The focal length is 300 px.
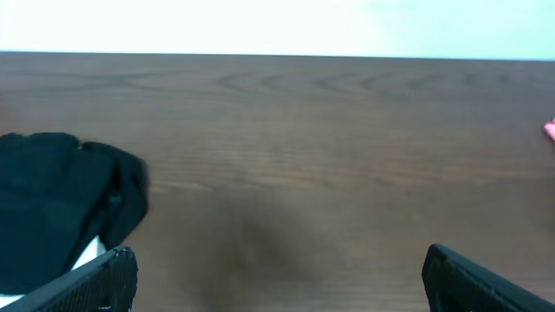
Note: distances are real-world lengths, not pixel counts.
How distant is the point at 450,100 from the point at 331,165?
12.48 inches

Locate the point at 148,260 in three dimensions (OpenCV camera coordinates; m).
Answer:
(-0.154, 0.124, 0.357)

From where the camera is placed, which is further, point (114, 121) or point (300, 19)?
point (300, 19)

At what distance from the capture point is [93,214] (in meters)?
0.317

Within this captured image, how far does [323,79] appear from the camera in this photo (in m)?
0.614

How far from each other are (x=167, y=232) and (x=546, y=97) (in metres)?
0.778

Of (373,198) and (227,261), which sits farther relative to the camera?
(373,198)

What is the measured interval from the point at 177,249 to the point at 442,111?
0.524 m

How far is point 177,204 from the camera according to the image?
0.406m

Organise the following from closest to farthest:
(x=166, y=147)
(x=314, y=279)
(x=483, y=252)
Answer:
(x=314, y=279) → (x=483, y=252) → (x=166, y=147)

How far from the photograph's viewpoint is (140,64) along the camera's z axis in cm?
59.9

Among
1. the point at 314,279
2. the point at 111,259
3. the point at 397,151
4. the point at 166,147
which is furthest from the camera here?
the point at 397,151

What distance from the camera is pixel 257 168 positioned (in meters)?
0.456

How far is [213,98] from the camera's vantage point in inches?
21.65

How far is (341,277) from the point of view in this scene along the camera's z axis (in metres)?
0.363

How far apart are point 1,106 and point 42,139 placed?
0.280 m

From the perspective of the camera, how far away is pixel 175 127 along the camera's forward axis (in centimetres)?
49.7

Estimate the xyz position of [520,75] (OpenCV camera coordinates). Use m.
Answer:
(0.549, -0.182, 0.680)

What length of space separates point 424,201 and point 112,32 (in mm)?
643

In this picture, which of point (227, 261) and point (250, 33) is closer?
point (227, 261)

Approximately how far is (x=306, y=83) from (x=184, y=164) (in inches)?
11.55

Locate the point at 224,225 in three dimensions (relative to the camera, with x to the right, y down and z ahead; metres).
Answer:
(-0.069, 0.090, 0.393)

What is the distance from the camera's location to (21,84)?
21.05 inches
